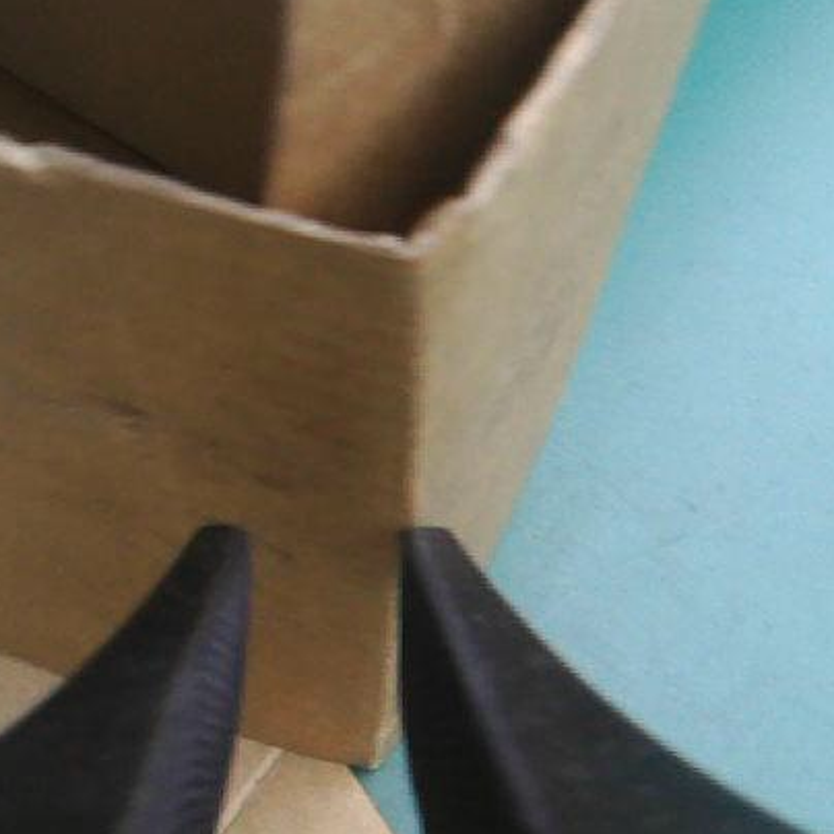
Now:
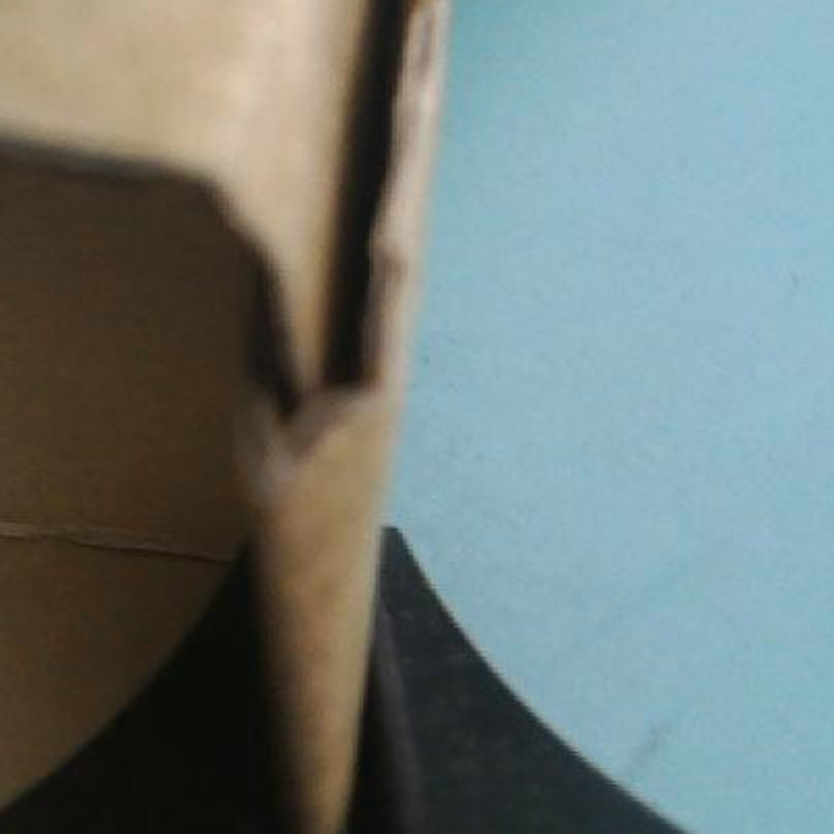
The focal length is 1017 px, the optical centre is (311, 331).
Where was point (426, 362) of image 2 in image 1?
[672, 480]
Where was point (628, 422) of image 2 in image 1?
out of view
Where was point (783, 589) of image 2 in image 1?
out of view
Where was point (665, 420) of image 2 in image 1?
out of view
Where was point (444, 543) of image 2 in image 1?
[714, 693]
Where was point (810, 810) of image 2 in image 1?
out of view
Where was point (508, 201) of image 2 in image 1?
[750, 316]
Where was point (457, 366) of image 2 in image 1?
[709, 487]
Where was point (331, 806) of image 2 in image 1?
moved
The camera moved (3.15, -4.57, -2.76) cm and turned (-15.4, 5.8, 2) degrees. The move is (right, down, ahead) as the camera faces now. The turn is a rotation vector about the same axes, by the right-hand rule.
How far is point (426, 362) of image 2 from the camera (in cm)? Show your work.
In image 1: (672, 480)
Lens distortion: small
Without the rotation = (672, 480) rotated by (15.4, -5.8, -2) degrees = (559, 194)
Shift in y = 194 - 362 = -168 px
Pixels from centre = 194 - 331 = -137 px
Depth = (focal length * move down - pixels from centre * move ahead) / shift = (1017 * (-4.57) - (-137) * (-2.76)) / (-168) = (-4647.69 - 378.12) / (-168) = -5025.81 / (-168) = 29.9 cm
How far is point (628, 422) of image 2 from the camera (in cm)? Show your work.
In image 1: out of view, so can't triangulate
Depth ≈ 29.7 cm
